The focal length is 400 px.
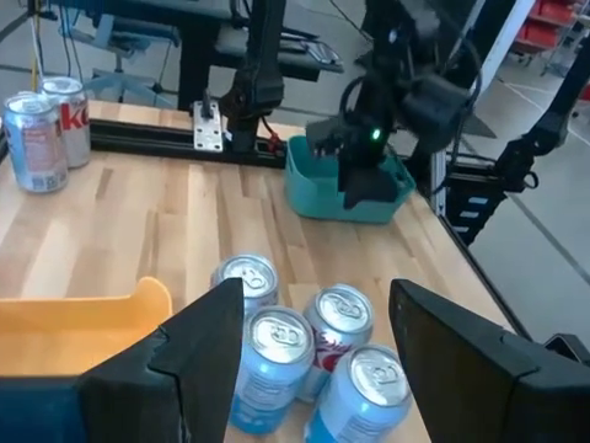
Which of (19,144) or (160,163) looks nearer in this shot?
(19,144)

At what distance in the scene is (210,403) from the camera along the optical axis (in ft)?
0.240

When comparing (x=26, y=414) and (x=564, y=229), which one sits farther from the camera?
(x=564, y=229)

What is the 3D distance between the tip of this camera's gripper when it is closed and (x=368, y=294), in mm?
459

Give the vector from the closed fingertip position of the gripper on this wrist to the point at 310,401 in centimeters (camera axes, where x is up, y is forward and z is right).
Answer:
(-16.3, 29.2, 0.9)

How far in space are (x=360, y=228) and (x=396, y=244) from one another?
0.063m

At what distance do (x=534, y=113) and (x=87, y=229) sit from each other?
4907mm

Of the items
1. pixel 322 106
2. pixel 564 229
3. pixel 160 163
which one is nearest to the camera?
pixel 160 163

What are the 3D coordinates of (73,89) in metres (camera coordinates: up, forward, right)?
(0.187, 0.550, -0.314)

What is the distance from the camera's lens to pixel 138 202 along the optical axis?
0.584 m

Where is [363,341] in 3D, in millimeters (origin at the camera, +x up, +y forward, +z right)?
(-104, 347, 59)

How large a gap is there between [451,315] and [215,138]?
2.293 ft

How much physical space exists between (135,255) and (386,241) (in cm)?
38.4

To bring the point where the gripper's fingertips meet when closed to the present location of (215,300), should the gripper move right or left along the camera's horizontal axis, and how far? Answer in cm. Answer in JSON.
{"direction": "left", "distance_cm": 2.4}

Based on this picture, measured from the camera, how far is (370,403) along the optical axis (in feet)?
0.971

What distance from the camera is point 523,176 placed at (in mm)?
888

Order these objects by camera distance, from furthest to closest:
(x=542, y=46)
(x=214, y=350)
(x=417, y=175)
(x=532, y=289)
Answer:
(x=542, y=46) → (x=532, y=289) → (x=417, y=175) → (x=214, y=350)

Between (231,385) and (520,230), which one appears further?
(520,230)

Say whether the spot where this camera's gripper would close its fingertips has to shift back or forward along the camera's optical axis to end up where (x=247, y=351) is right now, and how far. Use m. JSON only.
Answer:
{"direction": "forward", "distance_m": 0.199}

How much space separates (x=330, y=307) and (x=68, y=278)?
1.021 ft

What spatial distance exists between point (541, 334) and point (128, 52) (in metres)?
2.547

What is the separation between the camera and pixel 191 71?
1052 mm

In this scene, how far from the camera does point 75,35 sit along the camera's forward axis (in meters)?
2.046

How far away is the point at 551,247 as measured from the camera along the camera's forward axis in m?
2.477

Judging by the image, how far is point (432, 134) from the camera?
470 mm

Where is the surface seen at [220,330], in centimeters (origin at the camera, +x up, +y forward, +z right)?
(-2.1, 7.8, -1.5)

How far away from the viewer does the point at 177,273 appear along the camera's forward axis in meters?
0.499
